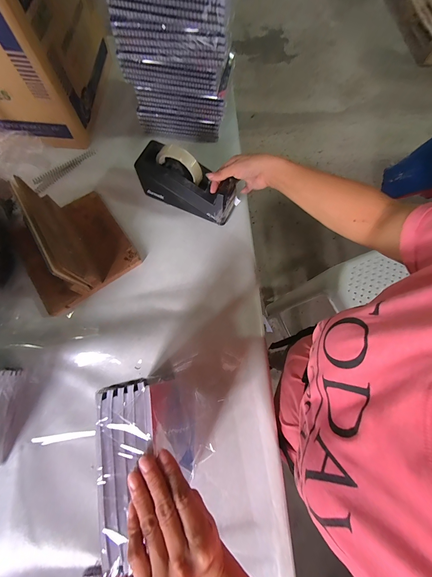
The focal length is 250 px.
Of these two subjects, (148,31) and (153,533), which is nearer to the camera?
(153,533)

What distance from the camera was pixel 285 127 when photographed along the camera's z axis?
166.9 centimetres

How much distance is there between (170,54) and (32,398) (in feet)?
2.202

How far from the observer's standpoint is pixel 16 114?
522 millimetres

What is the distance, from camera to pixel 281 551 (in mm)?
372

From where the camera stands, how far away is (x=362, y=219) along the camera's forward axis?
0.349 m

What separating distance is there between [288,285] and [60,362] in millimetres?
1114

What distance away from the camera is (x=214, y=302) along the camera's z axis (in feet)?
1.627

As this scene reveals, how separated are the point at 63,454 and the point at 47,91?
66.7 centimetres

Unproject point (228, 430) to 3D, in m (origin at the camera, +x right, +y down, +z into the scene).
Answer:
(0.021, 0.243, 0.420)

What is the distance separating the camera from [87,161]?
1.889 ft

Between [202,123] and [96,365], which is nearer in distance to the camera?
[96,365]

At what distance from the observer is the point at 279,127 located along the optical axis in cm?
168.1

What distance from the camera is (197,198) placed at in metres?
0.497

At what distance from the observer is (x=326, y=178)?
0.377m

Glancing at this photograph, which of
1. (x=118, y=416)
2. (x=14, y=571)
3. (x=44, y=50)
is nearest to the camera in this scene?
(x=118, y=416)

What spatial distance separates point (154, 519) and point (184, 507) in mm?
30

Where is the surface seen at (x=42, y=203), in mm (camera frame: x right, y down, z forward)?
(-331, -163, 469)

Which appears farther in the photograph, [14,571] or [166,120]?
[166,120]

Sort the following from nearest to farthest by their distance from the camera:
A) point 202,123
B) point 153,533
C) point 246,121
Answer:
point 153,533 < point 202,123 < point 246,121

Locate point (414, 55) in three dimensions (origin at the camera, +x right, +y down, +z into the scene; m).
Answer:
(1.478, -1.728, 1.825)

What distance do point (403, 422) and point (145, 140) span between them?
709mm

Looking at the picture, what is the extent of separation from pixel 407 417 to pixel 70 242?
537 millimetres
